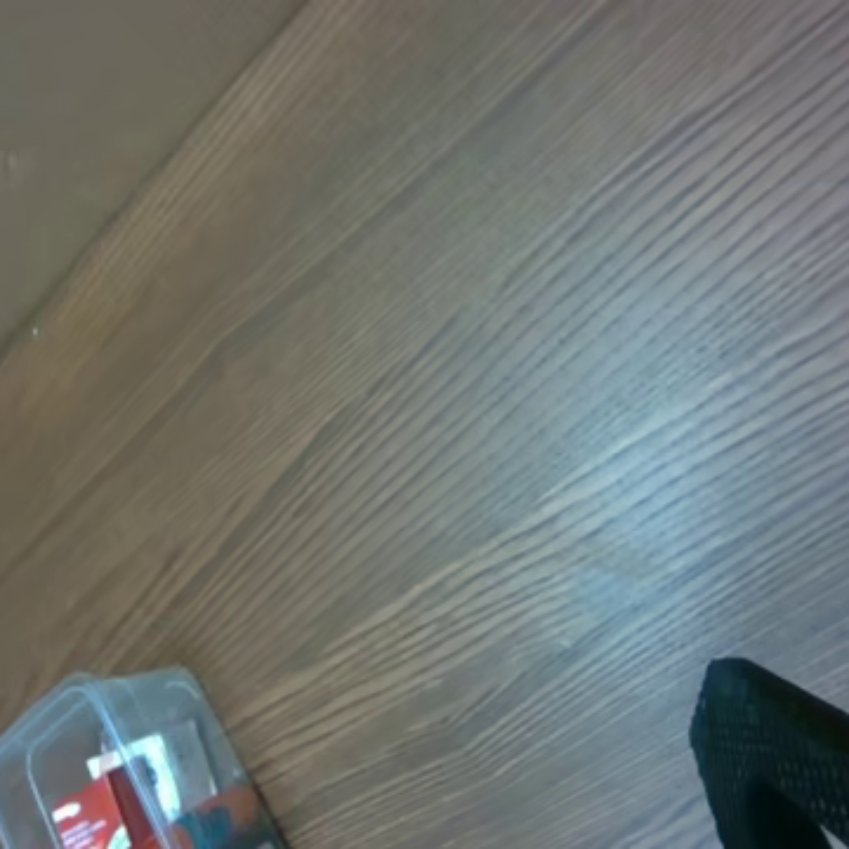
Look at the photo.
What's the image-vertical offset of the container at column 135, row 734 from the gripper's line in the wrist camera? In the gripper's frame, the container sits relative to its pointing line, up or down, at 11.5 in down.
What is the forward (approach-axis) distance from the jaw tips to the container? The remaining forward travel before the fingers are even with the container is 10.6 in.
